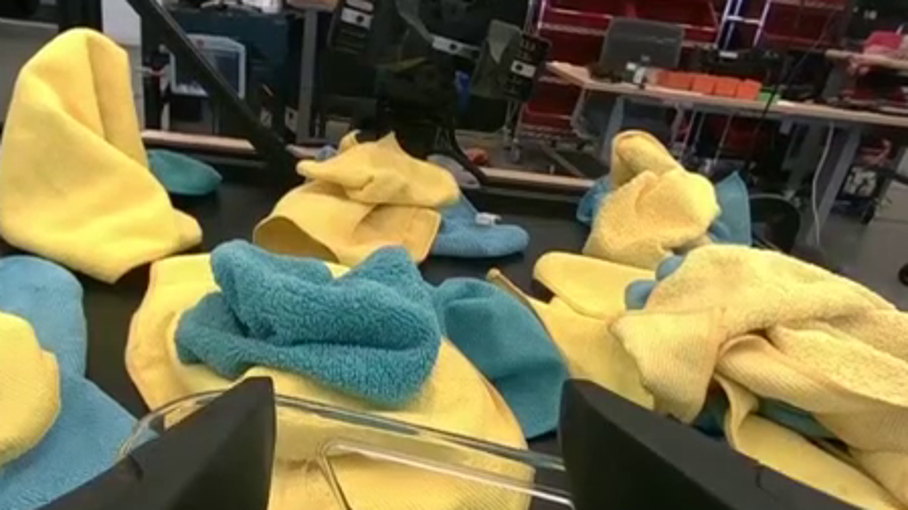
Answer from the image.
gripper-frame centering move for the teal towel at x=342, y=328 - left by 1.8cm, down by 6.4cm
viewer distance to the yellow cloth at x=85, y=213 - 49.2cm
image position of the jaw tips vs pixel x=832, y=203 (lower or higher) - lower
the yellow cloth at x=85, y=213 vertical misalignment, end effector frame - down by 6.4cm
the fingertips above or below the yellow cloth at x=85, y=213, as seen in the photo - below
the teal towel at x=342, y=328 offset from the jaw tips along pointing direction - 17.3cm
